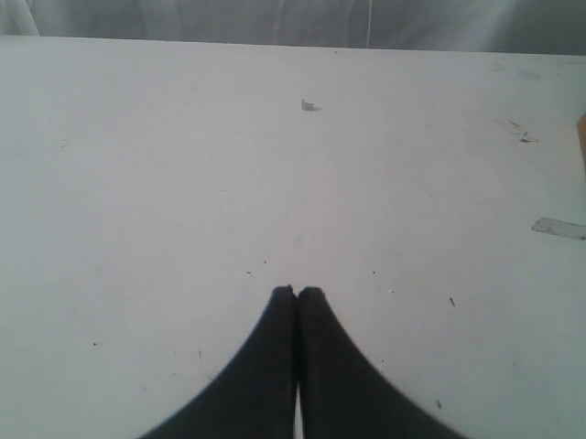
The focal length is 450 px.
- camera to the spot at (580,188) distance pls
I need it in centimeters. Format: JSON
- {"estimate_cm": 41.9}
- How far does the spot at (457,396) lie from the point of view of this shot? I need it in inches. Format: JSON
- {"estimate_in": 10.0}
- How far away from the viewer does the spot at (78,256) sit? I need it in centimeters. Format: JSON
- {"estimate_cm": 33.1}
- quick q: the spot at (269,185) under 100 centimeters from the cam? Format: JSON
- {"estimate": true}
